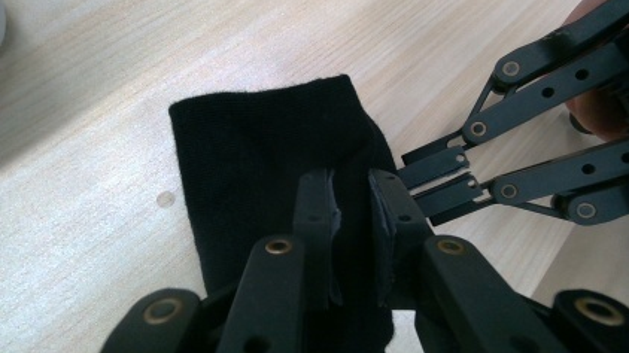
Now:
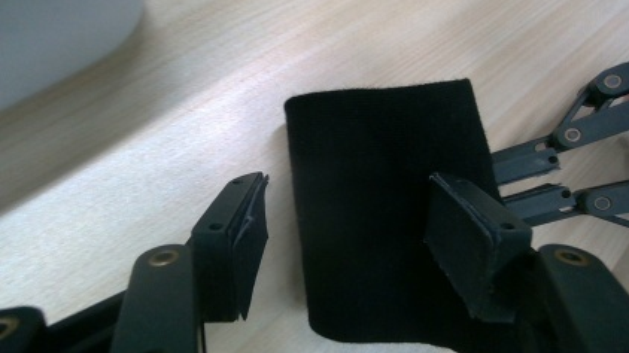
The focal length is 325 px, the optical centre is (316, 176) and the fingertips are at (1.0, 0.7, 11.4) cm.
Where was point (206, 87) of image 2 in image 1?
[94, 103]
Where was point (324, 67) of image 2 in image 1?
[228, 69]
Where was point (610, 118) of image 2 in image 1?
[512, 107]
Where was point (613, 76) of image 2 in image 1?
[511, 63]
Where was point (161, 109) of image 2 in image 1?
[45, 131]
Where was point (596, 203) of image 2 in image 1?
[503, 191]
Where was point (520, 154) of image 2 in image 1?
[434, 151]
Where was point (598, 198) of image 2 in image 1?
[505, 186]
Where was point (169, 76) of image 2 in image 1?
[50, 96]
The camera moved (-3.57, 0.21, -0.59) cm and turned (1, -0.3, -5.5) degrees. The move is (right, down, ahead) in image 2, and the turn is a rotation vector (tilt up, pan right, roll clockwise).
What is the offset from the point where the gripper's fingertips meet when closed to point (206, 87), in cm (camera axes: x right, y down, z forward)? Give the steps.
In image 1: (94, 103)
Lens distortion: small
With the camera's turn undone = (94, 103) rotated by (-1, 0.3, 5.5) degrees = (105, 89)
Shift in x = 105 - 206 = -101 px
Pixels from centre = 105 - 316 = -211 px
Depth = (focal length × move right - pixels from centre × move ahead) / shift = (325 × (-3.57) - (-211) × (-0.59)) / (-101) = (-1160.25 - 124.49) / (-101) = -1284.74 / (-101) = 12.7 cm
Right of the camera = (x - centre x) × depth / focal length = (206 - 316) × 12.7 / 325 = -4.3 cm
Down from the camera = (y - centre y) × depth / focal length = (87 - 176) × 12.7 / 325 = -3.5 cm
Offset = (right, down, depth) - fingertips = (-4.3, -3.5, 12.7) - (1.0, 0.7, 11.4) = (-5.3, -4.2, 1.3) cm
Between the fingers? no
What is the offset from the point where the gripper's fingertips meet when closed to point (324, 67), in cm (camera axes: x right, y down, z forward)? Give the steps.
In image 1: (228, 69)
Lens distortion: small
With the camera's turn undone = (228, 69) rotated by (-1, 0.3, 5.5) degrees = (241, 68)
Shift in x = 241 - 324 = -83 px
Pixels from centre = 241 - 316 = -75 px
Depth = (focal length × move right - pixels from centre × move ahead) / shift = (325 × (-3.57) - (-75) × (-0.59)) / (-83) = (-1160.25 - 44.25) / (-83) = -1204.5 / (-83) = 14.5 cm
Right of the camera = (x - centre x) × depth / focal length = (324 - 316) × 14.5 / 325 = 0.4 cm
Down from the camera = (y - centre y) × depth / focal length = (67 - 176) × 14.5 / 325 = -4.9 cm
Offset = (right, down, depth) - fingertips = (0.4, -4.9, 14.5) - (1.0, 0.7, 11.4) = (-0.6, -5.6, 3.1) cm
Between the fingers? no
